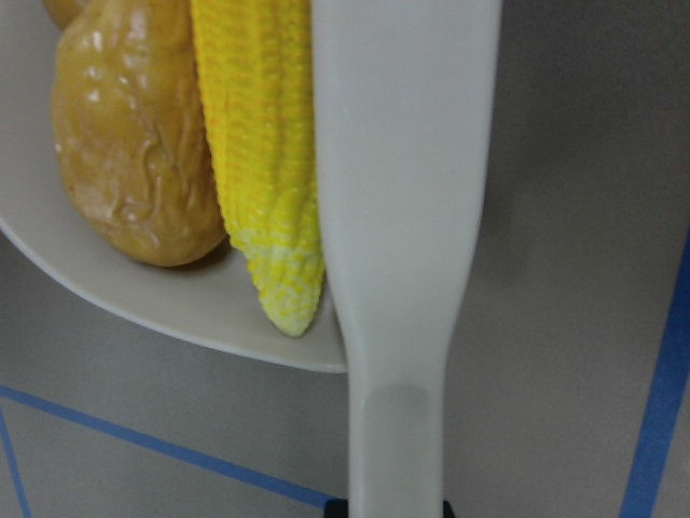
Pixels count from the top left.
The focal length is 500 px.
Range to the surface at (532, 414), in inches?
7.7in from the camera.
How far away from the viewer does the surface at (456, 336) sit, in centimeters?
19.8cm from the camera.
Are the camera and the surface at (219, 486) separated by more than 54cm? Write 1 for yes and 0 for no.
0
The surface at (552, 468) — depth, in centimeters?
20.0cm.
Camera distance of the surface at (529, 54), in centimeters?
About 15.6cm.
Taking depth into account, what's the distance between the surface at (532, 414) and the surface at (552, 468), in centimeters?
Best guess: 2.5cm.
